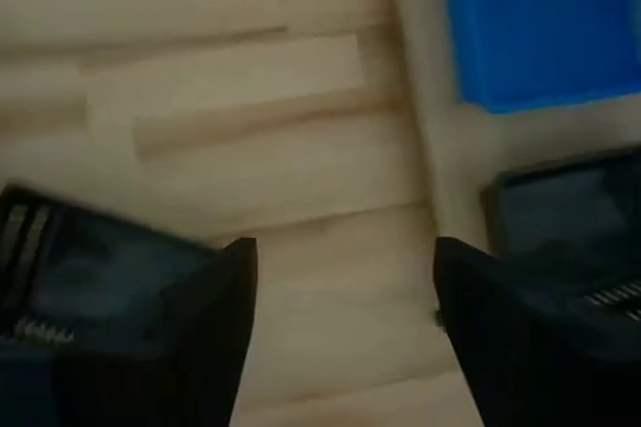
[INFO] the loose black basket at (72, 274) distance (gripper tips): 26.9cm
